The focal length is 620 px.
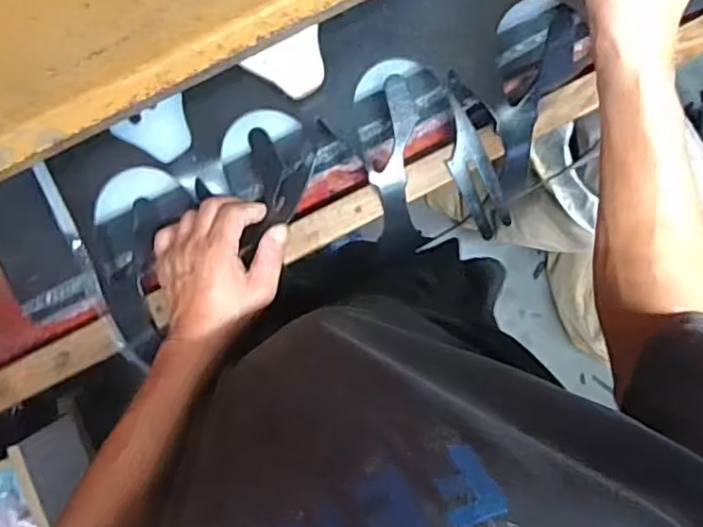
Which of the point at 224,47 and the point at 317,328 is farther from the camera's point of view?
the point at 224,47

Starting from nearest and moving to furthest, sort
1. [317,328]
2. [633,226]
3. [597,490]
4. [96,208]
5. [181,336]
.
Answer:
[597,490]
[633,226]
[317,328]
[181,336]
[96,208]

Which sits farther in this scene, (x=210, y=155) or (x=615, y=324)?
(x=210, y=155)

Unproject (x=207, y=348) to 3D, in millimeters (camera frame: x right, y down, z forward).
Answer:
(-118, 70, 506)

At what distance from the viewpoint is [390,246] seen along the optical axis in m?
0.602

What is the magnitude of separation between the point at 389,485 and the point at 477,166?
38.7cm

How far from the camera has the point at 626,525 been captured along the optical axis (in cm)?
22.7

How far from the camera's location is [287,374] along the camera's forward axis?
42.0 cm

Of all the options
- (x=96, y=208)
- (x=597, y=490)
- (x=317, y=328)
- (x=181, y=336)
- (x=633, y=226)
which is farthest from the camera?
(x=96, y=208)

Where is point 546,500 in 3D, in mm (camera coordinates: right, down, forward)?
(77, 93, 244)

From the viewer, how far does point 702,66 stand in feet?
4.962

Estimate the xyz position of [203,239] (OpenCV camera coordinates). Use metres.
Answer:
(-0.125, -0.020, 0.523)

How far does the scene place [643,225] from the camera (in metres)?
0.411

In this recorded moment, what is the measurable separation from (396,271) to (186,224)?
0.208m

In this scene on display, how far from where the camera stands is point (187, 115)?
0.563 metres

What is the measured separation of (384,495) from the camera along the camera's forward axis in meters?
0.274

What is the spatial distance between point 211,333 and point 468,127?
301 millimetres

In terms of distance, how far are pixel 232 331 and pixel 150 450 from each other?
0.112m

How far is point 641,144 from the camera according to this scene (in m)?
0.407

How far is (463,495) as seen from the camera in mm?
257

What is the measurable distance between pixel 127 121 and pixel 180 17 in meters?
0.130

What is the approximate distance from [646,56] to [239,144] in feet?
1.119

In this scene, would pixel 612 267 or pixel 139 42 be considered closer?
pixel 612 267
